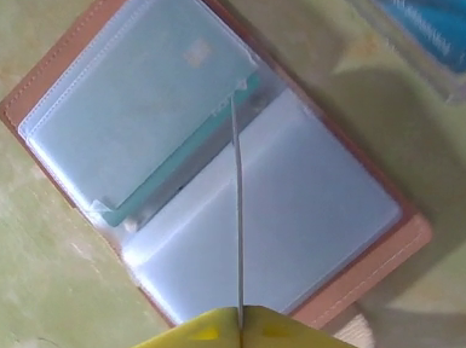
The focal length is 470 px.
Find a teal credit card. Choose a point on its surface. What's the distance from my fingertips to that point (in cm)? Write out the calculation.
Where the fingertips would meet: pixel (241, 331), depth ~ 9.3 cm
Teal credit card: pixel (144, 97), depth ~ 18.8 cm
Forward = object depth - fingertip depth = 18.8 - 9.3 = 9.5 cm
Right of the fingertips ~ -3.7 cm
Down from the fingertips ~ -5.6 cm
Distance = sqrt(forward**2 + right**2 + down**2) = sqrt(9.5**2 + (-3.7)**2 + (-5.6)**2) = 11.6 cm
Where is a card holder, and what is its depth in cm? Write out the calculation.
Position in the image: (120, 112)
Edges: (70, 27), (338, 314)
Size in the image = sqrt((338 - 70)**2 + (314 - 27)**2) = 393 px
True size ~ 15.9 cm
Distance from the camera = focal length * true size / size in the image = 470 * 15.9 / 393 = 19.0 cm
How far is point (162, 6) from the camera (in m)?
0.186
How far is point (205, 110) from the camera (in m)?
0.181
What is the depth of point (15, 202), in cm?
21.7
